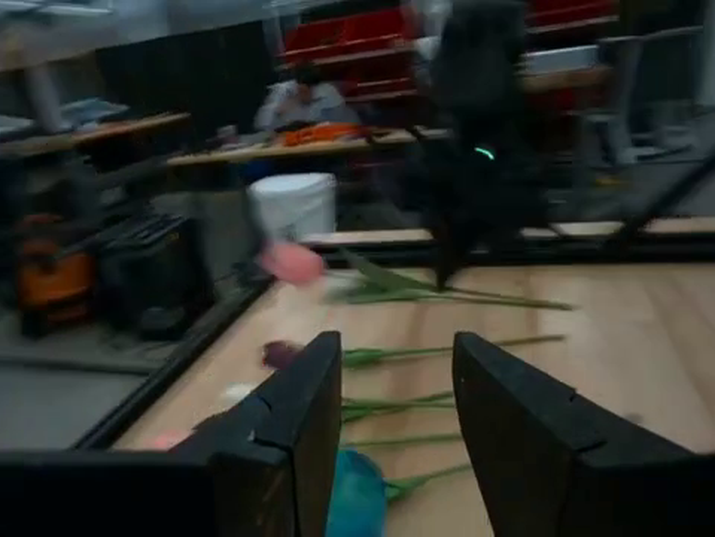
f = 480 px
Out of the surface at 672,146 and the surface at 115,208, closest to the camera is the surface at 672,146.
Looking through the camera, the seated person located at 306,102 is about 3.35 m away.
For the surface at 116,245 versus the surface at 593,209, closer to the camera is the surface at 116,245.
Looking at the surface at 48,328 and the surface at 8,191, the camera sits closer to the surface at 48,328.
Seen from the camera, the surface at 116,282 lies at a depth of 2.43 m.
